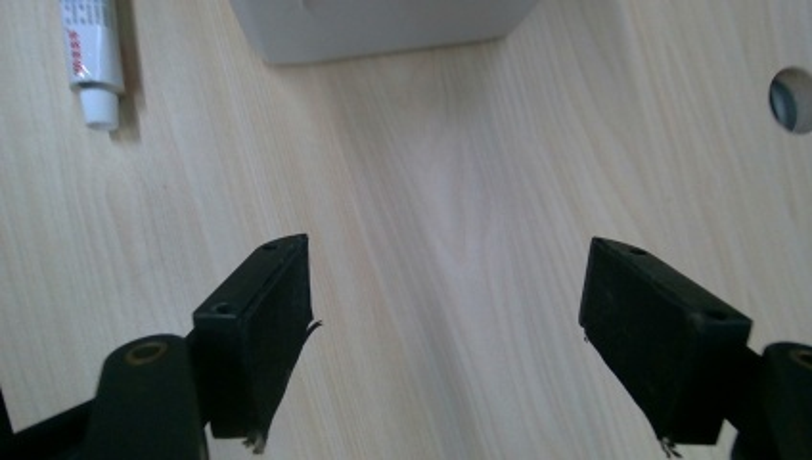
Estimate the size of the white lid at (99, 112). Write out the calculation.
Physical size ~ 1.9 cm
Endpoints: (99, 89), (99, 129)
Size in pixels = 129 - 89 = 40 px
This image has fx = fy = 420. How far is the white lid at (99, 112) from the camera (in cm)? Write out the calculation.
Depth = focal length * physical size / size in pixels = 420 * 1.9 / 40 = 19.9 cm
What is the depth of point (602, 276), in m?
0.092
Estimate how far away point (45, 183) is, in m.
0.205
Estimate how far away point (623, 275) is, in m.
0.085
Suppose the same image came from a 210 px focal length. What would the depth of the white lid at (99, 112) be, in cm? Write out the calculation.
Depth = focal length * physical size / size in pixels = 210 * 1.9 / 40 = 10.0 cm
